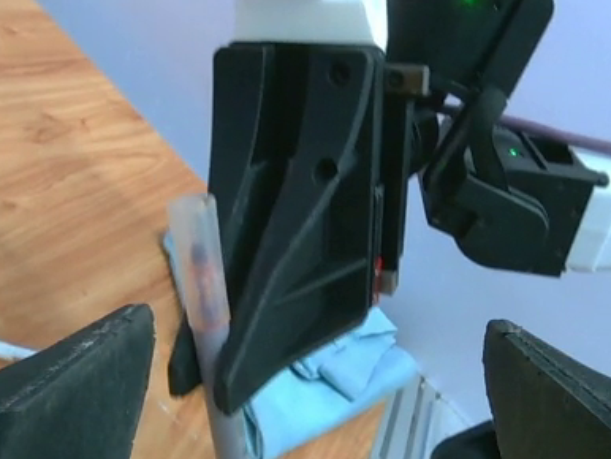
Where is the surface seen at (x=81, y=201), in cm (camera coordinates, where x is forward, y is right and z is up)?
(53.7, -19.3, 2.4)

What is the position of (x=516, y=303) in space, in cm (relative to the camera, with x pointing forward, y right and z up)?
(72.9, 25.2, -8.8)

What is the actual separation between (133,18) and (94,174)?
0.267 meters

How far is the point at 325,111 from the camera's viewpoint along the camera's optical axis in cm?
20.5

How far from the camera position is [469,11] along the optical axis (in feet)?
0.903

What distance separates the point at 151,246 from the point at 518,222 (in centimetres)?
36.5

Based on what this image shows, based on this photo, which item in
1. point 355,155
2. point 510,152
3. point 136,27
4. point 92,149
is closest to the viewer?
point 355,155

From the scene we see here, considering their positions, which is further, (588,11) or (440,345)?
(440,345)

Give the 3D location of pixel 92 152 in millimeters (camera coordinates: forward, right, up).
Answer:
(597, -203, 73)

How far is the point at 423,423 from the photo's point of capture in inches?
27.92

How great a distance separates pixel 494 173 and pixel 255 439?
0.947 ft

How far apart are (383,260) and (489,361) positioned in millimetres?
107

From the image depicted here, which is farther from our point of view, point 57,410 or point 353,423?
point 353,423

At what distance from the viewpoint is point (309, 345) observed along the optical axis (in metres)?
0.215

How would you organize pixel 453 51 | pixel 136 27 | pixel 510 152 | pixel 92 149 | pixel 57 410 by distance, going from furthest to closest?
pixel 136 27
pixel 92 149
pixel 510 152
pixel 453 51
pixel 57 410

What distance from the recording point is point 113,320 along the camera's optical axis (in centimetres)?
13.0

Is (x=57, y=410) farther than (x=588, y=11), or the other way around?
(x=588, y=11)

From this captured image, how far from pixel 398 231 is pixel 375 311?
47.6 centimetres

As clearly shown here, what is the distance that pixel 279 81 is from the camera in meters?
0.223

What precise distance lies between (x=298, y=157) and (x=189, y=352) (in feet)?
0.235

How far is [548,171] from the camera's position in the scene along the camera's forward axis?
292mm

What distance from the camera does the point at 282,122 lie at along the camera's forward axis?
0.226 m

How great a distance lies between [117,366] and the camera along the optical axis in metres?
0.124
